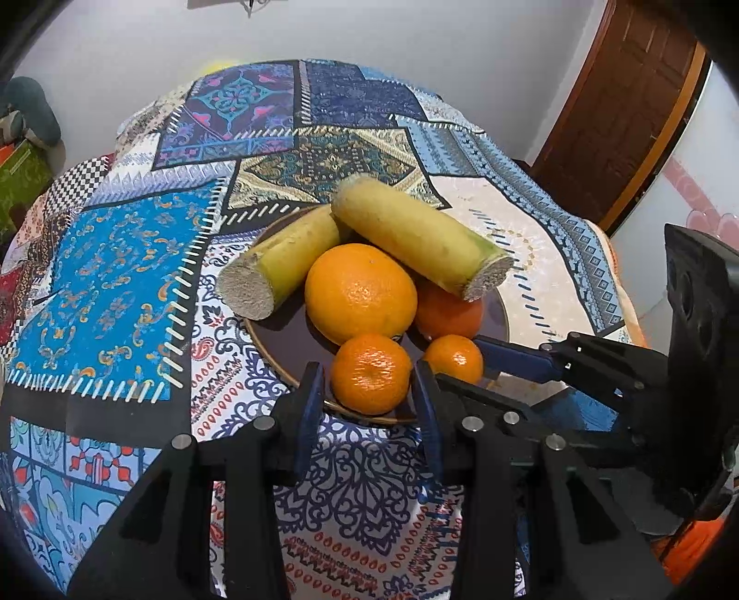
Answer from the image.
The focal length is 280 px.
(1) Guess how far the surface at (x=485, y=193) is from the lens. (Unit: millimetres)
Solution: Roughly 324 millimeters from the viewpoint.
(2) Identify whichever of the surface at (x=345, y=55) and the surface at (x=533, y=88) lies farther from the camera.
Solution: My answer is the surface at (x=533, y=88).
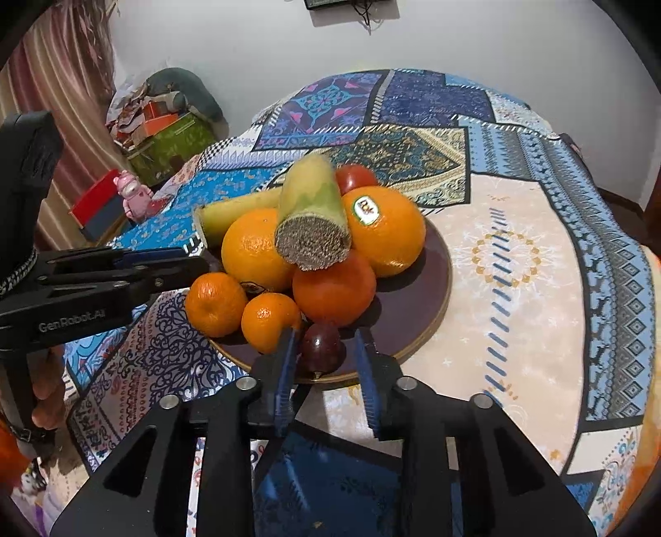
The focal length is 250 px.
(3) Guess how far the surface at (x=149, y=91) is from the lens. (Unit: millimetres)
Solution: Roughly 1025 millimeters from the viewpoint.
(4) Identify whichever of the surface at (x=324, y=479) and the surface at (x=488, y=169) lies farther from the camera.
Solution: My answer is the surface at (x=488, y=169).
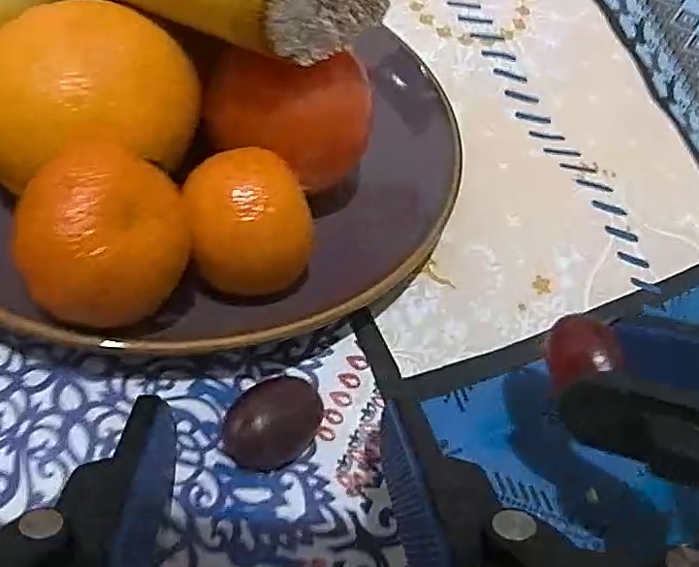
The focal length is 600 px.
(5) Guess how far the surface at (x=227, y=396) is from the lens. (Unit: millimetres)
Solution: Roughly 139 millimeters from the viewpoint.
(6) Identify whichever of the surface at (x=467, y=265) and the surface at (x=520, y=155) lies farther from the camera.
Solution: My answer is the surface at (x=520, y=155).
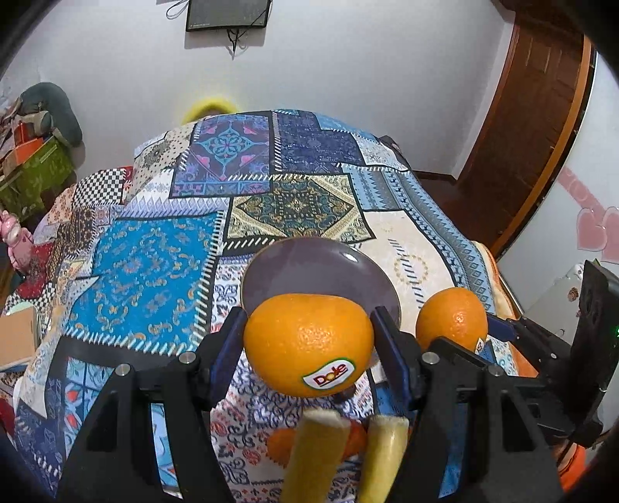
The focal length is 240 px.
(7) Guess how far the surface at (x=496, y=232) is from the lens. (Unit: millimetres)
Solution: Roughly 1567 millimeters from the viewpoint.
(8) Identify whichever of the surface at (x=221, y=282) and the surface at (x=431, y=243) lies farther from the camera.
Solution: My answer is the surface at (x=431, y=243).
